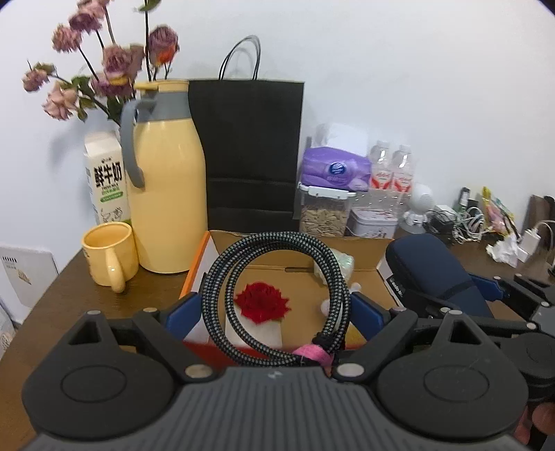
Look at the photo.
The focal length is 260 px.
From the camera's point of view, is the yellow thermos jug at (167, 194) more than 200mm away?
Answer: yes
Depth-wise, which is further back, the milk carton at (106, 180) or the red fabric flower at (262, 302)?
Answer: milk carton
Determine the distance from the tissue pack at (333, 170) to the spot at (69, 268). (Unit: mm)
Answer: 561
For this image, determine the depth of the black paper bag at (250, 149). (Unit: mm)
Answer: 489
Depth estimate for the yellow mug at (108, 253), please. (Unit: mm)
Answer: 334
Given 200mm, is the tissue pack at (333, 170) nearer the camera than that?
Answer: no
